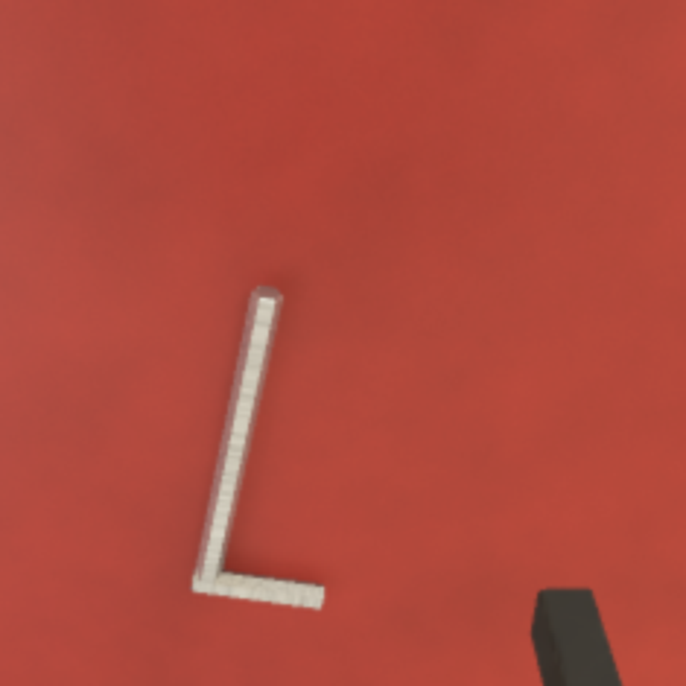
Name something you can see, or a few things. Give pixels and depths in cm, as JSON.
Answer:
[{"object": "hex key", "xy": [234, 468], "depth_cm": 24.3}]

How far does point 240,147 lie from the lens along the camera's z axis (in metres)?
0.21

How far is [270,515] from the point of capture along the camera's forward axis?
258 mm

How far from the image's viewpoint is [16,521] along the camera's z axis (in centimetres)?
25.7

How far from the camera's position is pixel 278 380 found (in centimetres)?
23.7

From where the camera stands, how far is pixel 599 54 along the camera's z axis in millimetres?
202

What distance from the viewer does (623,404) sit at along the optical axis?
24.4cm

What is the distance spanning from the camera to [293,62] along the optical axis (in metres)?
0.20
